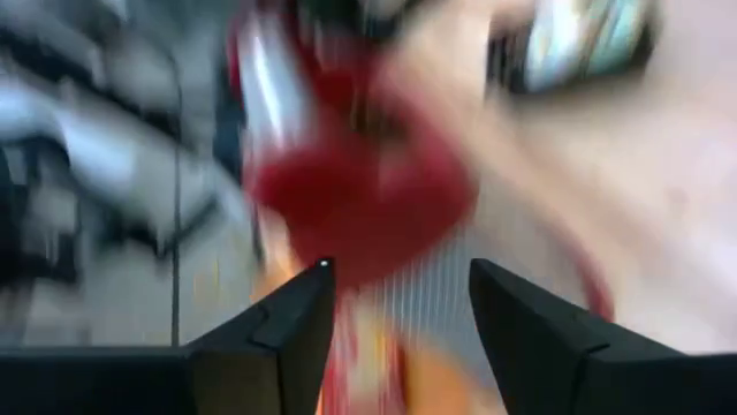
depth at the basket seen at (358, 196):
13.4 cm
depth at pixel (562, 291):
33.3 cm
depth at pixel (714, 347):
25.9 cm
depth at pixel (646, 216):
32.0 cm
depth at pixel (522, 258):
36.9 cm
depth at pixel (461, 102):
52.5 cm
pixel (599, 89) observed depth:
39.6 cm
